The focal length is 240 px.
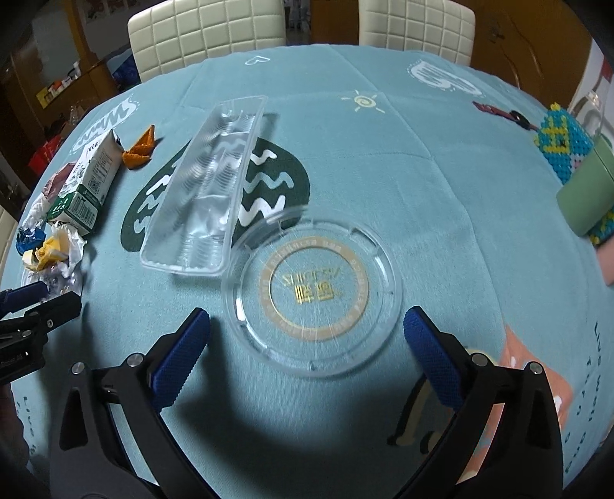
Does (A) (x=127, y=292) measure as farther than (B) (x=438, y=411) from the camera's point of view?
Yes

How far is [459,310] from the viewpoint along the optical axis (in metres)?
0.112

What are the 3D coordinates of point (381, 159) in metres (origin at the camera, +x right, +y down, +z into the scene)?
(0.058, -0.067, 0.168)

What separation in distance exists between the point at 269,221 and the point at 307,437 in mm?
122

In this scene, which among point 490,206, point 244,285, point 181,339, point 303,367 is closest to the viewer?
point 181,339

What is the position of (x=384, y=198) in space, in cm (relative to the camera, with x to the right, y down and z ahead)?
(5.2, -3.2, 14.9)

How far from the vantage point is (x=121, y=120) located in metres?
0.247

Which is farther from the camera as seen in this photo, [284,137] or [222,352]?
[284,137]

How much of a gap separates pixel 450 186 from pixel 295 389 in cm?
17.4

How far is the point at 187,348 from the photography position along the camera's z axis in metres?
0.084

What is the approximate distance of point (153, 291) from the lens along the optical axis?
122 mm

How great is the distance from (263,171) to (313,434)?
0.167 metres

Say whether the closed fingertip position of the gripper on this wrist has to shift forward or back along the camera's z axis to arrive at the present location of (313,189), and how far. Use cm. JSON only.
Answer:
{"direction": "forward", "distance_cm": 2.5}

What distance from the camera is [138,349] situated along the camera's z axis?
10.4 cm

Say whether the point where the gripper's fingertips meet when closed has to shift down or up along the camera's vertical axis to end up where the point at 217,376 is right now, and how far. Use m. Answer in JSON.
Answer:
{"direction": "down", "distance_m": 0.029}

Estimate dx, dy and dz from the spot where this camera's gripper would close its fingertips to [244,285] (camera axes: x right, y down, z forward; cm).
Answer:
(-3.4, -1.6, -0.5)

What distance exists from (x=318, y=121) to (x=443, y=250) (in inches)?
5.99

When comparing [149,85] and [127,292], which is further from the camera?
[149,85]

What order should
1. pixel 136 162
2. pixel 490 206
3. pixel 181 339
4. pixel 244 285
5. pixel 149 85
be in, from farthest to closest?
1. pixel 149 85
2. pixel 136 162
3. pixel 490 206
4. pixel 244 285
5. pixel 181 339

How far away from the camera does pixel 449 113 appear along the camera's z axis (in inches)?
8.42

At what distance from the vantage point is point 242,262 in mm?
130

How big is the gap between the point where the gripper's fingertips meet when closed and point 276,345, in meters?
0.028

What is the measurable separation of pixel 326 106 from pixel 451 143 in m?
0.130

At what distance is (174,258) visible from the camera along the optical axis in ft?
0.435

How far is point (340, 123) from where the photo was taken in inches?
7.55

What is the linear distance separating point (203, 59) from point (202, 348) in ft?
2.075

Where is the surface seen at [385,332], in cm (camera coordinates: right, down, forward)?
(4.0, 4.3, 10.9)
